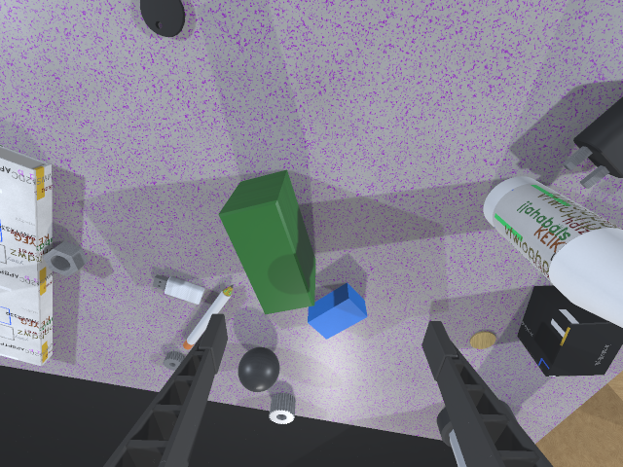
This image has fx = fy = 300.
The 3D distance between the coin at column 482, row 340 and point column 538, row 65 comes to 24.8 cm.
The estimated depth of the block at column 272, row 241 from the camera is 19.2 cm.
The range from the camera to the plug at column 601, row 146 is 19.3 cm.
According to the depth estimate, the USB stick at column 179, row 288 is 28.2 cm from the camera.
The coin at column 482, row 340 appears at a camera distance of 31.1 cm.
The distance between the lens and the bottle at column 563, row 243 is 16.4 cm.
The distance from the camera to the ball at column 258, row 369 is 29.5 cm.
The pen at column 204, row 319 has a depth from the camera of 29.9 cm.
